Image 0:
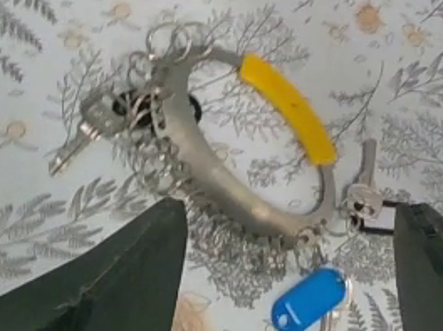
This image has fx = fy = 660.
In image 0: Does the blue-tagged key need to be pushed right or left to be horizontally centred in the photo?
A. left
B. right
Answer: A
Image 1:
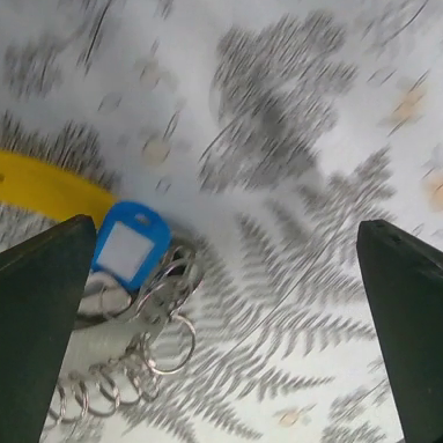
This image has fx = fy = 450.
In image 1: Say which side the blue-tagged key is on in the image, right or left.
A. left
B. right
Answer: A
